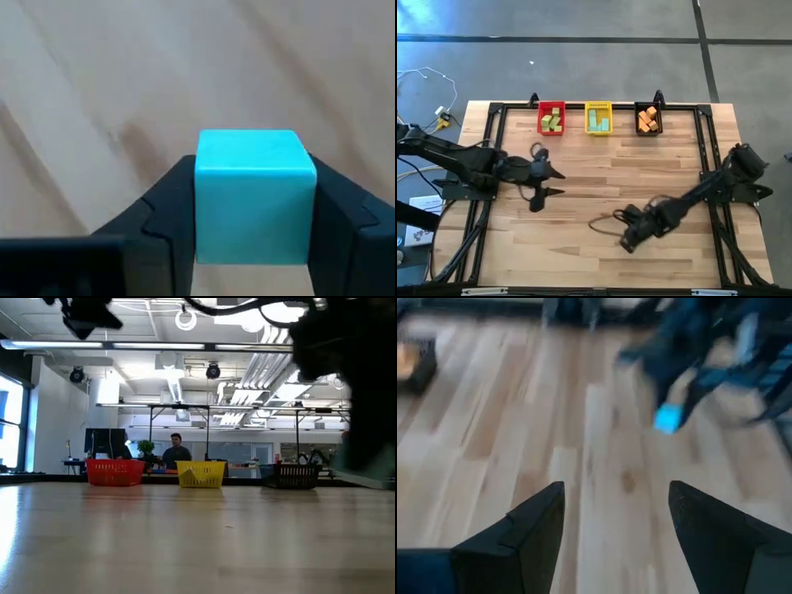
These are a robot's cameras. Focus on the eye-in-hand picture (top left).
The teal cube at x=254, y=195 is approximately 2.9 cm in width.
In this image, the depth of the teal cube at x=254, y=195 is roughly 8.0 cm.
